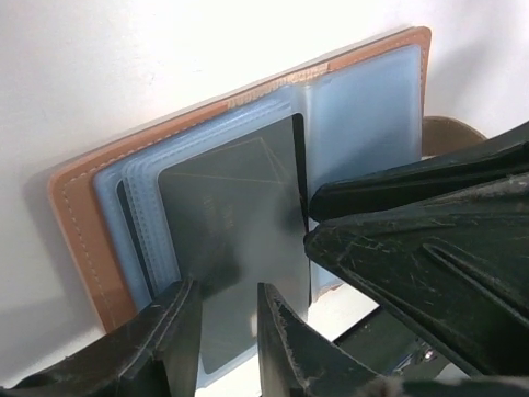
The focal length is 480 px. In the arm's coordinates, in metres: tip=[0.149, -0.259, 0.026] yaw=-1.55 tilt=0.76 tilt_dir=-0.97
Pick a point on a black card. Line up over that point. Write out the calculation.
Black card: at (229, 190)
Spot straight below the gripper: (204, 273)
Error right in the picture ≈ 0.011 m
Error up in the picture ≈ 0.027 m
Picture right, in the arm's axes = (cos(yaw), sin(yaw)) = (cos(-1.55), sin(-1.55)) = (0.021, -1.000)
Picture up, in the arm's axes = (-sin(yaw), cos(yaw)) = (1.000, 0.021)
Move = error right × picture right + error up × picture up = 0.011 × (0.021, -1.000) + 0.027 × (1.000, 0.021) = (0.027, -0.010) m
Goal = tip + move = (0.149, -0.259) + (0.027, -0.010) = (0.176, -0.269) m
Distance to move = √(0.027² + (-0.010)²) = 0.029 m
Lined up to begin with (within 0.02 m)? 0.029 ≥ 0.02, so no
